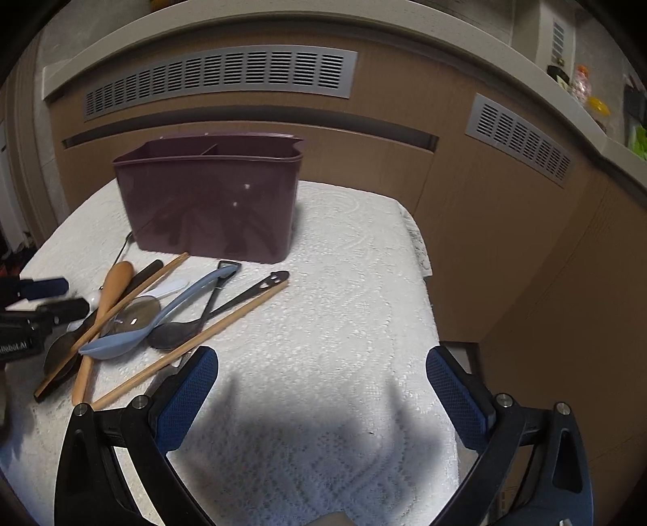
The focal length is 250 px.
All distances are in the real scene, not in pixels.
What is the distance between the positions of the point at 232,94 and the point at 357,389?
423 millimetres

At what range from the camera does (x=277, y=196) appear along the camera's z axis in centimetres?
18.8

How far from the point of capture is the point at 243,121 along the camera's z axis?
335 millimetres

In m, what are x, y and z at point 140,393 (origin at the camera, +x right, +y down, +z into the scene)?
(-0.127, 0.083, 0.126)

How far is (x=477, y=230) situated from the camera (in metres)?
0.424

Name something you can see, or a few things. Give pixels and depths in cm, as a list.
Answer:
- blue-grey spoon [122, 344]: 12.9 cm
- wooden spoon [109, 291]: 16.0 cm
- dark purple divided utensil holder [210, 202]: 19.0 cm

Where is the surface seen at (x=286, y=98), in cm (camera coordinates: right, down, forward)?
(-5.2, -26.5, 30.5)

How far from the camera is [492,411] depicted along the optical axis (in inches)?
2.21

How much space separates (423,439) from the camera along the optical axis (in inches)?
5.29

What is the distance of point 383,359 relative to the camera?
0.591ft

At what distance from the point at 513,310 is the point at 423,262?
1.377 feet

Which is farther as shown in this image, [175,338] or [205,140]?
[205,140]

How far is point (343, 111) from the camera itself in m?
0.315

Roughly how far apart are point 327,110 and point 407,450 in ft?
1.347

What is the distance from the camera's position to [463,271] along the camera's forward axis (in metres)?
0.499

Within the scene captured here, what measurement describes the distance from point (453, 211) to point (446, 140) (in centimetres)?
13.8

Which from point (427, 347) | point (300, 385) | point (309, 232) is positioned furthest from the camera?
point (309, 232)

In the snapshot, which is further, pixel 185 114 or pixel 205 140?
pixel 185 114
